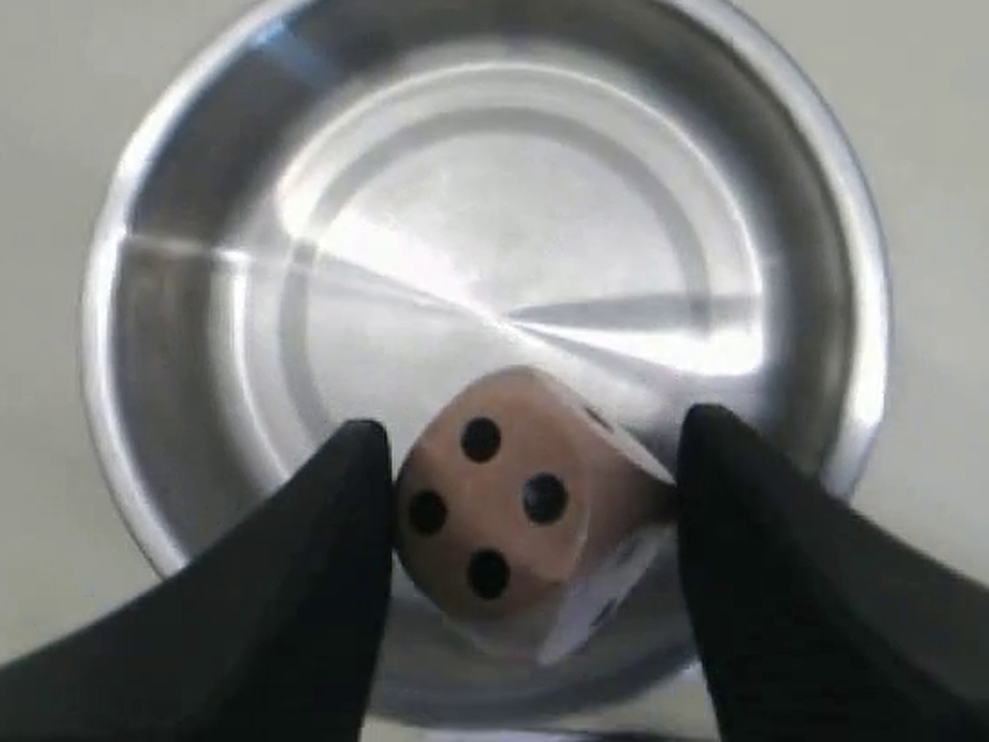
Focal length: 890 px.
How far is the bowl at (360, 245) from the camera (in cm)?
21.5
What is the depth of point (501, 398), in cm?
10.9
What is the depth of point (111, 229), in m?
0.23
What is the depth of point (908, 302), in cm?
23.0
